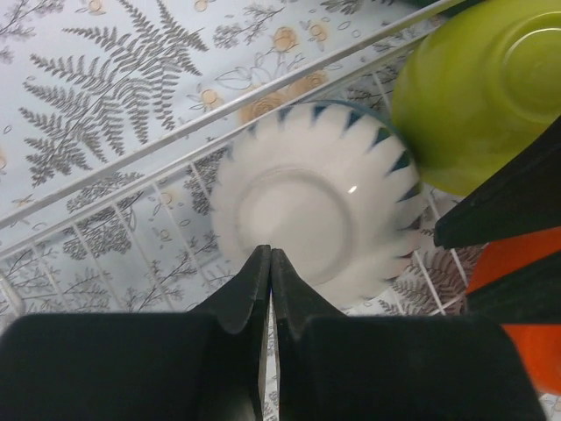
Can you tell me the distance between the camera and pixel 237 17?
0.254 m

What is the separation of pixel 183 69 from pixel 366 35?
0.145m

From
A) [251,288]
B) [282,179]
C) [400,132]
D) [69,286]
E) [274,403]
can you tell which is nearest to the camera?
[251,288]

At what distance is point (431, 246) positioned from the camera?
0.282 m

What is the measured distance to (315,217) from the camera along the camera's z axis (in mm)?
145

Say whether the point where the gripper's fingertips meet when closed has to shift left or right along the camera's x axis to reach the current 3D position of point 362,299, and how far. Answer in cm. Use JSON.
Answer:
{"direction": "right", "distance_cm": 4.2}

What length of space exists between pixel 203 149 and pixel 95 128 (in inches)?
3.04

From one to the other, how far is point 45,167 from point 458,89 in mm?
263

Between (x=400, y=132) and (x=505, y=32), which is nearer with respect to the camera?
(x=505, y=32)

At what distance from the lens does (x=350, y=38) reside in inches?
10.50

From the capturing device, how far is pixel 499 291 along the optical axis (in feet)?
0.300

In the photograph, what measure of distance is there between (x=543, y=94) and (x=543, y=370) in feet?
0.509

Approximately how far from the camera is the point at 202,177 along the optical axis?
0.254 meters

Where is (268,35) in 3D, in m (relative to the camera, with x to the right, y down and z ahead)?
(-0.004, -0.134, 0.258)

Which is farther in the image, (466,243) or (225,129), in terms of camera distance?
(225,129)

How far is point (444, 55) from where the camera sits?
0.178 metres

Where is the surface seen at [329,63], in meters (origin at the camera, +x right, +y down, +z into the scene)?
(0.043, -0.116, 0.265)

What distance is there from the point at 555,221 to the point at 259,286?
0.317ft

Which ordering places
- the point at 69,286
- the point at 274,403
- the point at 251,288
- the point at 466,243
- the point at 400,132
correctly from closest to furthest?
the point at 251,288, the point at 466,243, the point at 400,132, the point at 69,286, the point at 274,403

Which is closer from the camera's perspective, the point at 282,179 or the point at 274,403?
the point at 282,179

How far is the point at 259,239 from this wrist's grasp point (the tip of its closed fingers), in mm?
9

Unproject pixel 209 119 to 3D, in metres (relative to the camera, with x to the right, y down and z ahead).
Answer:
(-0.047, -0.069, 0.251)

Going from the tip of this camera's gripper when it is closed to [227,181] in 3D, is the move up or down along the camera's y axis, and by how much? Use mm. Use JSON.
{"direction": "up", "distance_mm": 33}

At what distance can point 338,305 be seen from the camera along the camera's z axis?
160 mm

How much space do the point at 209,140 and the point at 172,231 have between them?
0.073 metres

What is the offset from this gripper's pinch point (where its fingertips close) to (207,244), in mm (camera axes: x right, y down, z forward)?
(-48, 5, 107)

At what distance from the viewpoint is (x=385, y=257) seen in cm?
15.1
